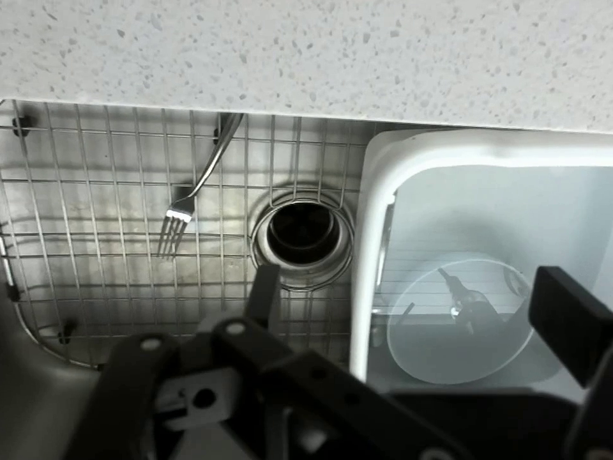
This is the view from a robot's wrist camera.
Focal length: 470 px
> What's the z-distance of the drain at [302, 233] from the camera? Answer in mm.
Approx. 571 millimetres.
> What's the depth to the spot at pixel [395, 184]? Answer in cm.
Approx. 34.1 centimetres.
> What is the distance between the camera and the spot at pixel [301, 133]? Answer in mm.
Approx. 503 millimetres.
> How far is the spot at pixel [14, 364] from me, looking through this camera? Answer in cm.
Approx. 53.7 centimetres.
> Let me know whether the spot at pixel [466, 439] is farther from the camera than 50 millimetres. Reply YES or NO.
YES.
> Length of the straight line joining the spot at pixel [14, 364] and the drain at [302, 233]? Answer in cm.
Approx. 35.9 centimetres.
